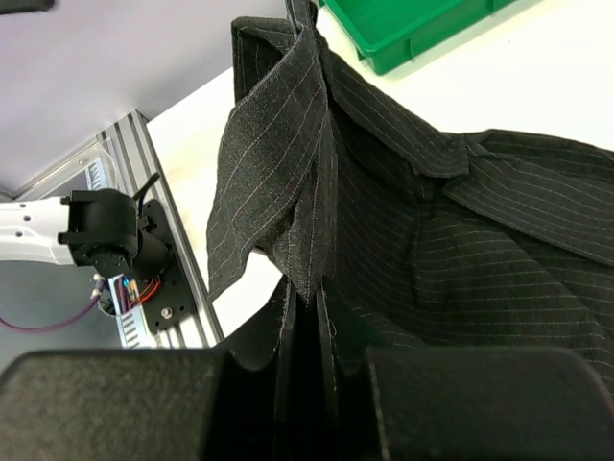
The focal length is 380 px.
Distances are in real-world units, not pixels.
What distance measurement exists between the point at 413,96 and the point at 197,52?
382 millimetres

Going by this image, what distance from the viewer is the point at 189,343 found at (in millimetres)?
477

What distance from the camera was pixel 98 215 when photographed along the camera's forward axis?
41.0cm

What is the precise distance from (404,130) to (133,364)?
38.5cm

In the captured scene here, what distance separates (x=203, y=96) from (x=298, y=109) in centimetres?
56.9

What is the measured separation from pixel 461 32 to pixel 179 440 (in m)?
0.623

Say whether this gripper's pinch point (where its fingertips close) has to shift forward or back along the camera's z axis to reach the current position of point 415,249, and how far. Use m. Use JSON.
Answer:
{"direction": "forward", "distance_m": 0.256}

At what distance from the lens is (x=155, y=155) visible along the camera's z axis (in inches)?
24.66

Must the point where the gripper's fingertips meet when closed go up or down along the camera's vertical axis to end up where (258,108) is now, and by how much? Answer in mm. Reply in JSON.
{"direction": "up", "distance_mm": 62}

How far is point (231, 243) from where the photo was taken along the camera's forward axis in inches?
6.04

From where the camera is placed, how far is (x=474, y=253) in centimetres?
38.4

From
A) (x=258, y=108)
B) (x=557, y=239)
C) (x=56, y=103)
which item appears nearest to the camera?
(x=258, y=108)

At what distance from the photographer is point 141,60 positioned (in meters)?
0.615

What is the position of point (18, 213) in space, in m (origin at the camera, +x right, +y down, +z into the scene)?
(-0.305, -0.022, 0.388)

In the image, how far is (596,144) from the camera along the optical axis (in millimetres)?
418

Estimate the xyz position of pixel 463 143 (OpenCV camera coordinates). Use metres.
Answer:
(0.176, -0.104, 0.429)

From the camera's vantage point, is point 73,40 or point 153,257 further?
point 73,40

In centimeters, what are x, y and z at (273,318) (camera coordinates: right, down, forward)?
(-1.0, 2.2, 9.9)

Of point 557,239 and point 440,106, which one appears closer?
point 557,239

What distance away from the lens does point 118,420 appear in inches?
1.21

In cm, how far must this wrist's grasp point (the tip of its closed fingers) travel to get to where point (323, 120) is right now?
6.4

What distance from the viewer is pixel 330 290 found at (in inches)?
4.94

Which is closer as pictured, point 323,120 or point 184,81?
point 323,120

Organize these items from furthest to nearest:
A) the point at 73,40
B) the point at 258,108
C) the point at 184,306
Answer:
the point at 73,40, the point at 184,306, the point at 258,108

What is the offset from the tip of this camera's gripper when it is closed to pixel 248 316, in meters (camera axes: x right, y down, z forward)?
(-0.075, 0.082, 0.318)

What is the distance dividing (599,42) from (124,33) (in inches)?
25.87

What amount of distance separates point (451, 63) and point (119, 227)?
0.476 m
